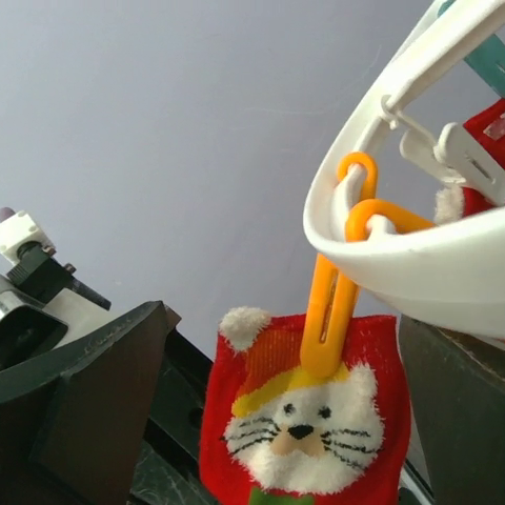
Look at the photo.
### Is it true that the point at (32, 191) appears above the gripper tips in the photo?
Yes.

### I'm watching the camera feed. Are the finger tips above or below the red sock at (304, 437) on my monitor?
Above.

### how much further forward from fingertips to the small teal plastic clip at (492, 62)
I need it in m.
Around 0.116 metres.

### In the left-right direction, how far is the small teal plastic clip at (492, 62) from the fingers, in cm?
9.6 centimetres right.

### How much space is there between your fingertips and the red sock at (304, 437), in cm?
Around 4.6 centimetres.

